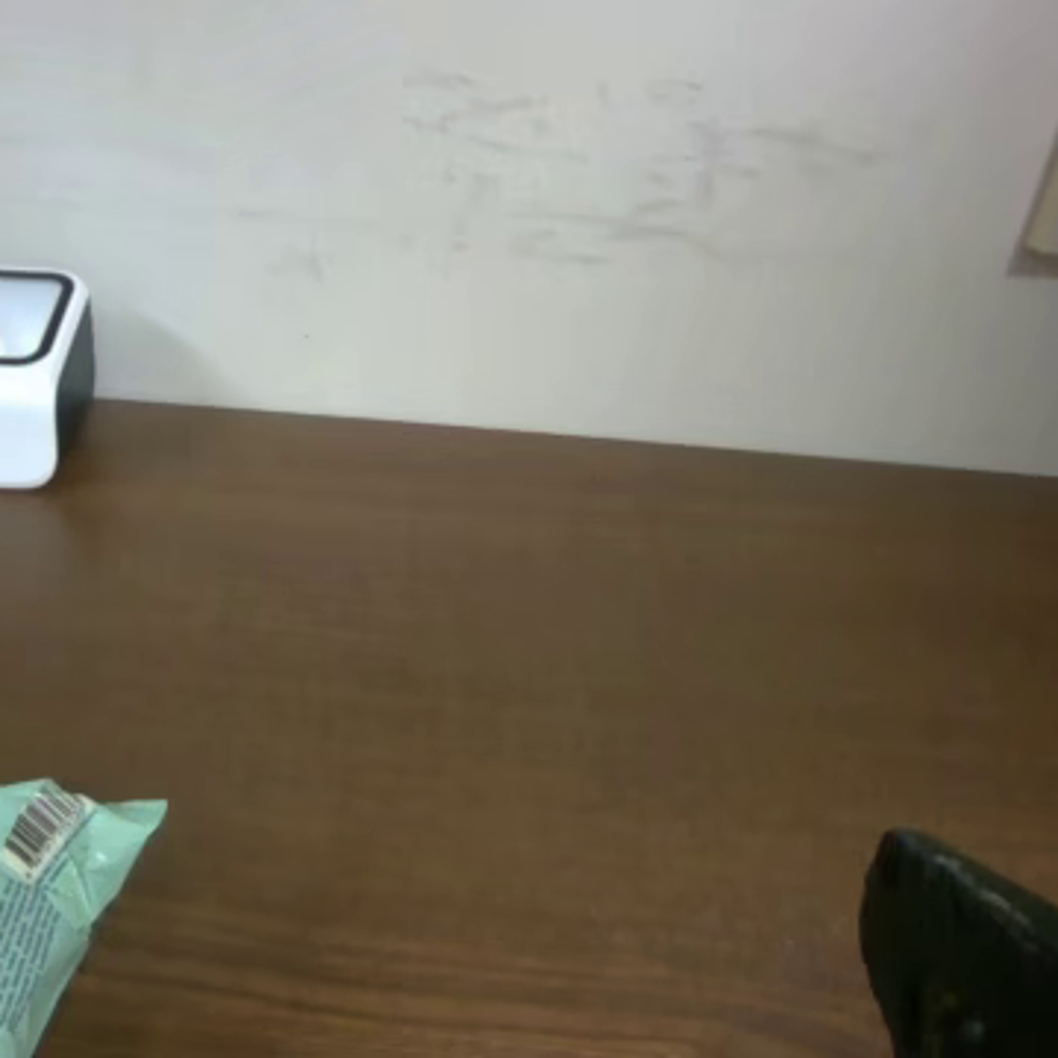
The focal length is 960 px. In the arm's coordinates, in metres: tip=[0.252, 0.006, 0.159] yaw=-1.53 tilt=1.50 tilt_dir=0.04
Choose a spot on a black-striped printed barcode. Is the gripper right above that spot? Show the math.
Black-striped printed barcode: at (54, 812)
Going straight down, the gripper lands: below the image
Gap right in the image ≈ -0.091 m
Gap up in the image ≈ 0.131 m
Image right, in the arm's axes = (cos(yaw), sin(yaw)) = (cos(-1.53), sin(-1.53)) = (0.041, -0.999)
Image up, in the arm's axes = (-sin(yaw), cos(yaw)) = (0.999, 0.041)
Move = gap right · image right + gap up · image up = -0.091 · (0.041, -0.999) + 0.131 · (0.999, 0.041) = (0.127, 0.096) m
Target = tip + move = (0.252, 0.006) + (0.127, 0.096) = (0.379, 0.102) m
Distance to move = √(0.127² + 0.096²) = 0.159 m
Lined up (within 0.02 m)? 0.159 ≥ 0.02, so no
